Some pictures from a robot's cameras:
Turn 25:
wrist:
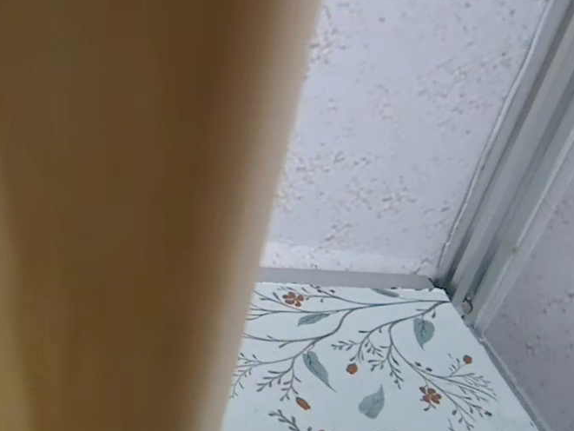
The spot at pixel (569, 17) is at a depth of four hundred seventy-three millimetres.
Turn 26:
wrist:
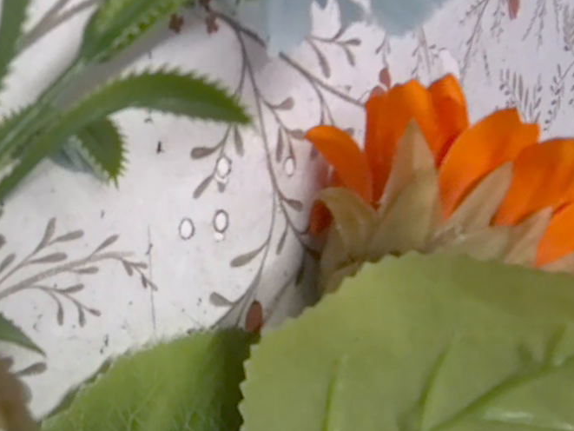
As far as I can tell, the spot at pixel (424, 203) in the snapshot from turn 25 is five hundred fifty-one millimetres from the camera.
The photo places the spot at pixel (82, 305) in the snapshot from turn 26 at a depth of one hundred fifteen millimetres.
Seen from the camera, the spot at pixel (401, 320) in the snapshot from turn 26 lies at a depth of one hundred twenty-one millimetres.
